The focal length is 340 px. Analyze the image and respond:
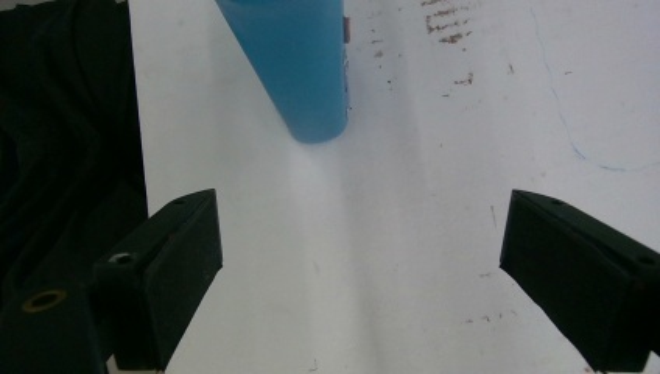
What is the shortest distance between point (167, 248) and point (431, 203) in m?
0.192

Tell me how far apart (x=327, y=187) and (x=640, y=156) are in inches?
8.40

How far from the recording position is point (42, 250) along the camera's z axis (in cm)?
32.5

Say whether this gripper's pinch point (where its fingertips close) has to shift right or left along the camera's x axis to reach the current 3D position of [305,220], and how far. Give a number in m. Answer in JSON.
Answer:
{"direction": "left", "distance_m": 0.025}

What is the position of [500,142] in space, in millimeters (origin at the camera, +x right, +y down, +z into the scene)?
(119, -31, 234)

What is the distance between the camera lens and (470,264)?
224 millimetres

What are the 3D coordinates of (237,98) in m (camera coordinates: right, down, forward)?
(-0.068, -0.065, 0.249)

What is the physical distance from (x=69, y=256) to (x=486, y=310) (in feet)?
1.218

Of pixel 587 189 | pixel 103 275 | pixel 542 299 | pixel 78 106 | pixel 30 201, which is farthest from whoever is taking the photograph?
pixel 78 106

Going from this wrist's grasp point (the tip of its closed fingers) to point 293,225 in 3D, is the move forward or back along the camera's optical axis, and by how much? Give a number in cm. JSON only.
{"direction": "forward", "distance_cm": 12.2}

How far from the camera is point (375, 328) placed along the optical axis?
8.74 inches

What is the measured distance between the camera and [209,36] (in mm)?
257

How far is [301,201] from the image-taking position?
236 millimetres

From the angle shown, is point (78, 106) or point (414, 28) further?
point (78, 106)

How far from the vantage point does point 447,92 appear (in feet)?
0.791

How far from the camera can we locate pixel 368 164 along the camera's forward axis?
0.237 m

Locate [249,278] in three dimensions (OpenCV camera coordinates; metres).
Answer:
(-0.054, 0.063, 0.231)

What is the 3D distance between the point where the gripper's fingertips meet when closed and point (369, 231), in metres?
0.122

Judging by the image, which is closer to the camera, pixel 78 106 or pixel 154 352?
pixel 154 352

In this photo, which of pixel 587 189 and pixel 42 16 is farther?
pixel 42 16

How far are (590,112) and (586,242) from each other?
218mm

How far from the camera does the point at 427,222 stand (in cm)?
23.0

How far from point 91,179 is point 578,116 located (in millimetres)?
453

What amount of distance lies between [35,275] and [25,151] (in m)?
0.125

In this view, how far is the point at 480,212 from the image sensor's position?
0.749ft

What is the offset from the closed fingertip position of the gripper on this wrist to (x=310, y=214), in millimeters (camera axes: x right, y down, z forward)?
(-22, 13, 122)

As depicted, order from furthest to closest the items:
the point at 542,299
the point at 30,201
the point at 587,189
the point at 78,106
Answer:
the point at 78,106 > the point at 30,201 > the point at 587,189 > the point at 542,299
